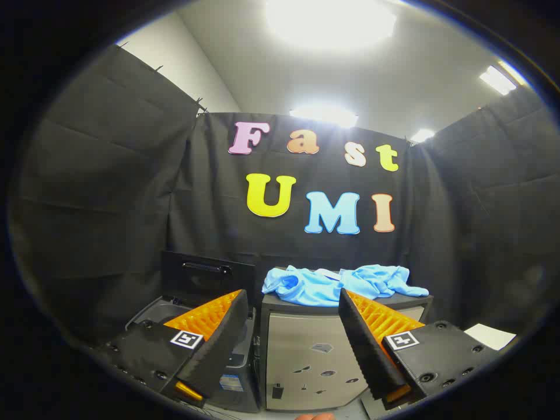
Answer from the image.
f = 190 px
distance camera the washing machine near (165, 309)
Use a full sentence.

The photo places the washing machine near (165, 309) at a depth of 0.50 metres.

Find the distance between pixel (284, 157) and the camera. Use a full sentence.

In this image, the depth of pixel (284, 157) is roughly 1.31 metres.

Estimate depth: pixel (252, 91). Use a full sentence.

The range from the camera to pixel (252, 91) is 2.28 metres.

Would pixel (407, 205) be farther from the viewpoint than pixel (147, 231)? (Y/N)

Y

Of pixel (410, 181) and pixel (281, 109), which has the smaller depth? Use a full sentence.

Looking at pixel (410, 181) and pixel (281, 109), the camera sits closer to pixel (410, 181).

